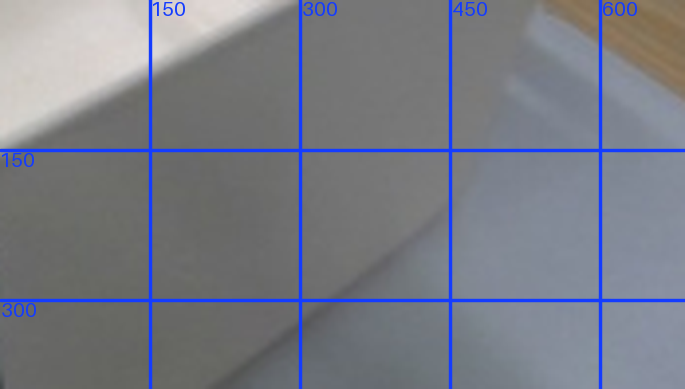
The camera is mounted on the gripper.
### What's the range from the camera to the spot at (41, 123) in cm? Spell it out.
Twelve centimetres

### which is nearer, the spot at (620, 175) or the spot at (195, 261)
The spot at (195, 261)

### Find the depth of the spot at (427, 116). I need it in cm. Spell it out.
Twenty-two centimetres

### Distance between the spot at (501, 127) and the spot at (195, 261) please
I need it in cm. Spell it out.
Nineteen centimetres

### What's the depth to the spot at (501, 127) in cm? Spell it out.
Thirty-four centimetres

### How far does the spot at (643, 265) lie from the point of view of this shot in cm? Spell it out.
Thirty centimetres

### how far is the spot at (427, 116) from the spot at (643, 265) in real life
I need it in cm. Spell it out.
Twelve centimetres

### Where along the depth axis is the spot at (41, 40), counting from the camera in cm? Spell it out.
Thirty-three centimetres

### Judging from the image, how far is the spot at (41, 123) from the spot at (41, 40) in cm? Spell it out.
Twenty-three centimetres

